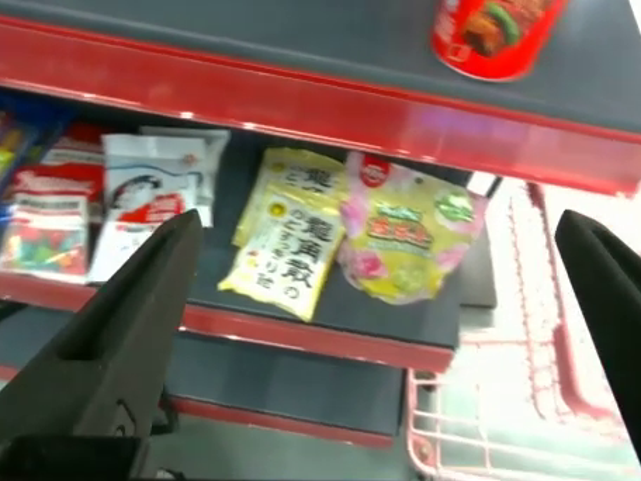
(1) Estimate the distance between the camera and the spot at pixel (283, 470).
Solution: 1.026m
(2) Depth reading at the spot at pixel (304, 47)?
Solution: 0.269m
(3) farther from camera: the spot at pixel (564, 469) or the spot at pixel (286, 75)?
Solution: the spot at pixel (564, 469)
